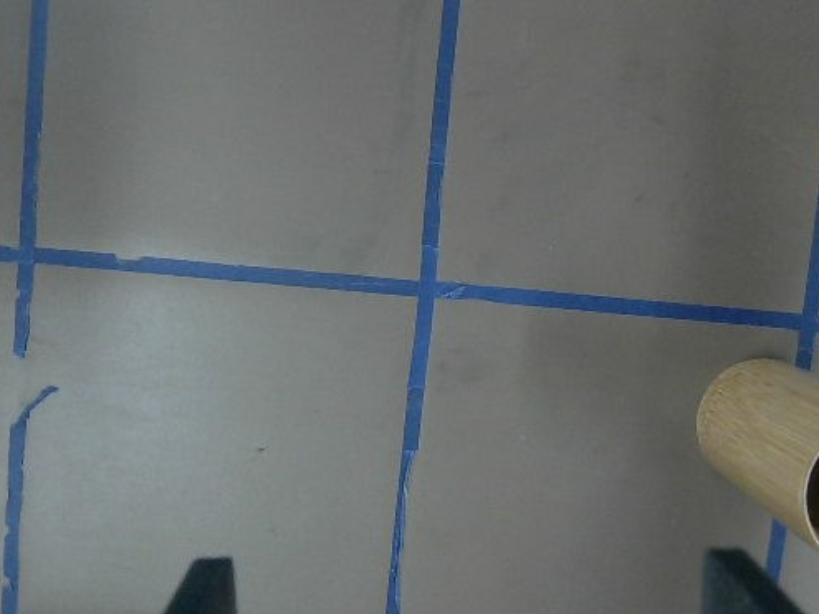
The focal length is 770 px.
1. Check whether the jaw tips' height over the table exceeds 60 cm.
no
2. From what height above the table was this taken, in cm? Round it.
47 cm
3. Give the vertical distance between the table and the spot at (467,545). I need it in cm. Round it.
0 cm
